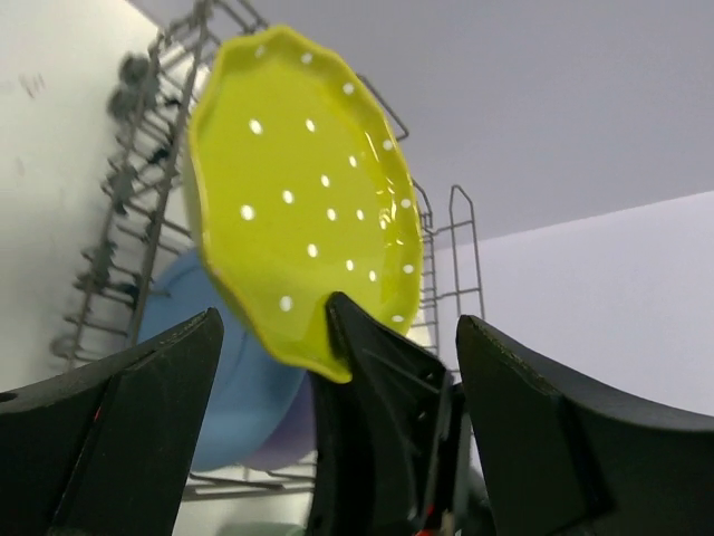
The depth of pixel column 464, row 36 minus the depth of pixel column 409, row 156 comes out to -0.232 m.
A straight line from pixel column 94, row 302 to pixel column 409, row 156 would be 0.550 m long.
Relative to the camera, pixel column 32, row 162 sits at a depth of 0.394 m.
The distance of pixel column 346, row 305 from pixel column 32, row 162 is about 0.348 m.
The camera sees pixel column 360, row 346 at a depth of 0.227 m.
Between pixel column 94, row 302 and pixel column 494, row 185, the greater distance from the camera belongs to pixel column 494, row 185.
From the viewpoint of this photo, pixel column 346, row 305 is 0.241 m away.
